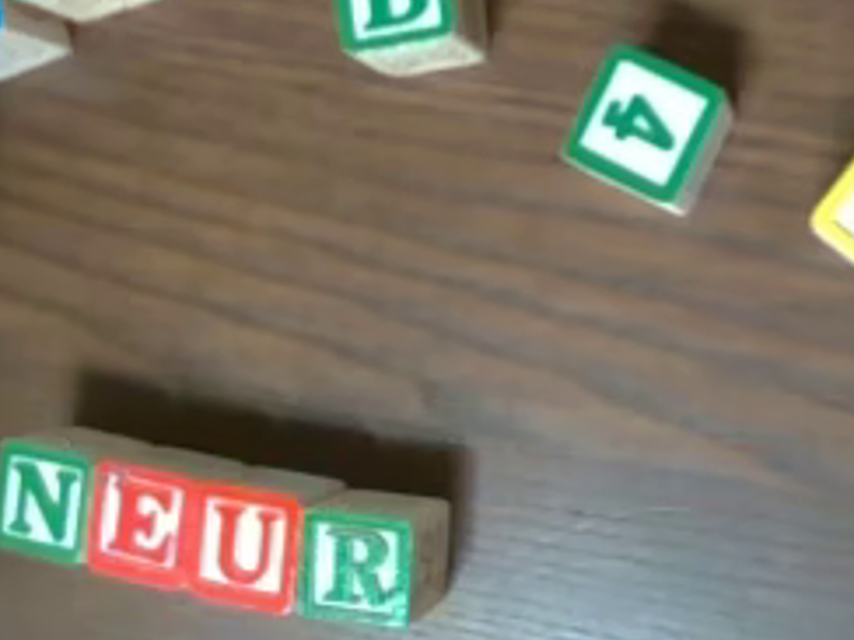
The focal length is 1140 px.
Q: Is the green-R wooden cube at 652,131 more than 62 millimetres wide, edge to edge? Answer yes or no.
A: no
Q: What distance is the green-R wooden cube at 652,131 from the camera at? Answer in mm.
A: 266 millimetres
